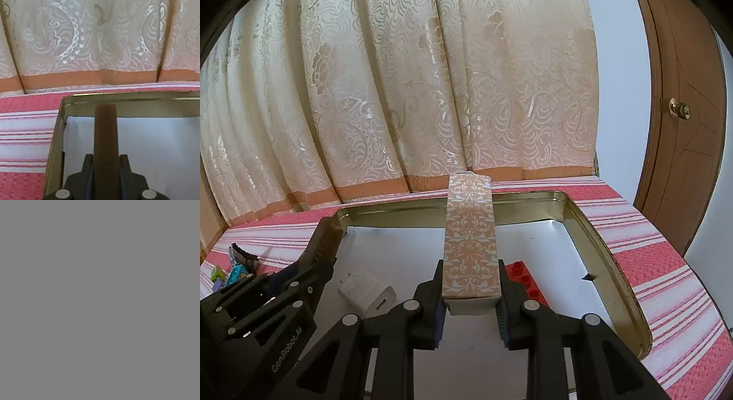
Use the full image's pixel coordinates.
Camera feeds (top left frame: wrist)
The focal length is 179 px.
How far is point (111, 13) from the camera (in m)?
0.272
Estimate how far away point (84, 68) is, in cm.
31.9
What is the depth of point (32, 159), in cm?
19.6
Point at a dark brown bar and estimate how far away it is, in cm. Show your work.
Position in the image: (105, 148)
Edge pixels: (93, 176), (119, 175)
Span in the image = √((119 − 93)² + (176 − 175)²) = 26 px
True span ≈ 1.5 cm
Depth = focal length × true span ÷ span in the image = 179 × 1.5 ÷ 26 = 10.3 cm
